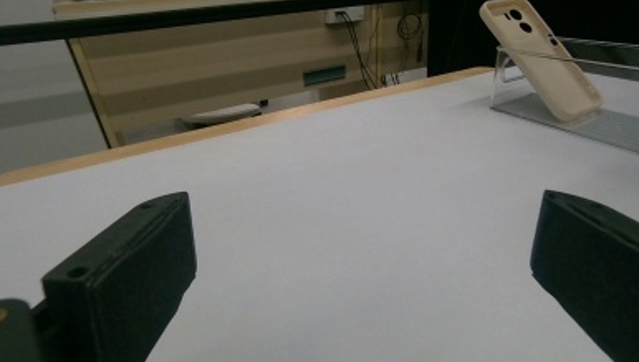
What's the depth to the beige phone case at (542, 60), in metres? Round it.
0.39

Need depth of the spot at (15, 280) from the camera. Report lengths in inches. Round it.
9

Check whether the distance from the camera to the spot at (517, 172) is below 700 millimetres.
yep

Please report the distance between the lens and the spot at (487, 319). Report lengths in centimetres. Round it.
18

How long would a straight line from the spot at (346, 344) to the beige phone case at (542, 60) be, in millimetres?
381

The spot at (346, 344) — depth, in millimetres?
173

